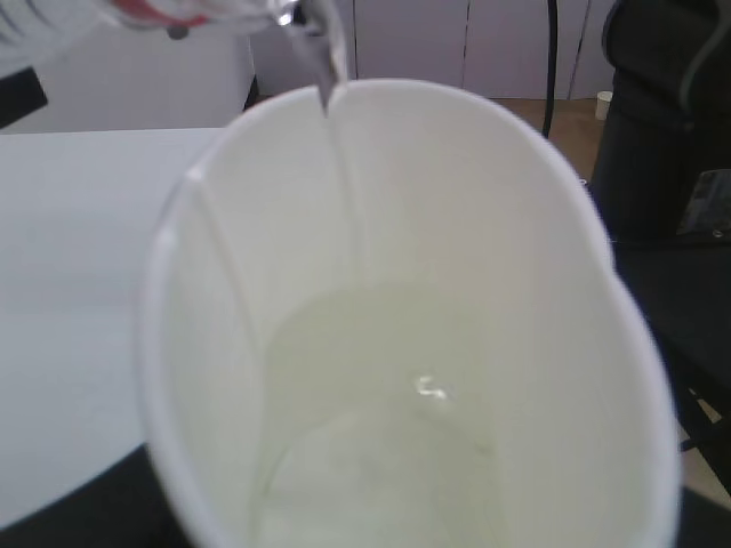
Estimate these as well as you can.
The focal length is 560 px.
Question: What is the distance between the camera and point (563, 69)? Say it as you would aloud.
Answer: ninety-seven inches

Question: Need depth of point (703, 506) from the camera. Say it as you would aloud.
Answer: three inches

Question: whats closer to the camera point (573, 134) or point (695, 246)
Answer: point (695, 246)

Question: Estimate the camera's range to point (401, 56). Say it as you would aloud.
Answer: eighty-nine inches

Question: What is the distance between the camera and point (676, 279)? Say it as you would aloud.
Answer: fifteen inches

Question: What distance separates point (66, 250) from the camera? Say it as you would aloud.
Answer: seventeen inches

